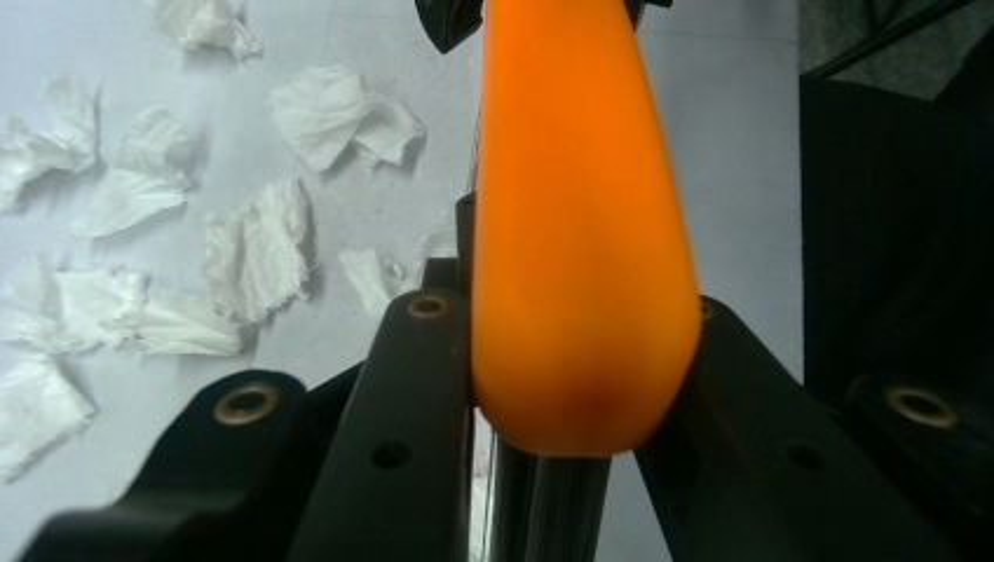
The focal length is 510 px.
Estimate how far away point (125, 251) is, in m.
0.21
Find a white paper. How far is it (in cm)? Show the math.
Pixel: (256, 272)
Endpoints: (256, 197), (256, 321)
Apparent span = 321 - 197 = 124 px
True span ~ 5.1 cm
Depth = focal length * true span / apparent span = 510 * 5.1 / 124 = 21.0 cm
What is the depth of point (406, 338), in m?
0.08
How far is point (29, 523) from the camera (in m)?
0.19
